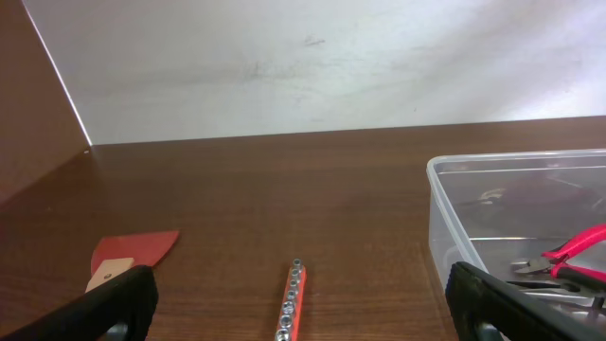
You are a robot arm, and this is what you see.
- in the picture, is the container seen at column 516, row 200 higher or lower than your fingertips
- Higher
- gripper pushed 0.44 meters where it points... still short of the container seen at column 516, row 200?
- No
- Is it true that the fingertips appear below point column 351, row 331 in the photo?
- No
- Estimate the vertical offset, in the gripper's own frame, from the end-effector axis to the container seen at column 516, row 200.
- Down by 0.085 meters
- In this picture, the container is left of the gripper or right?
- Right
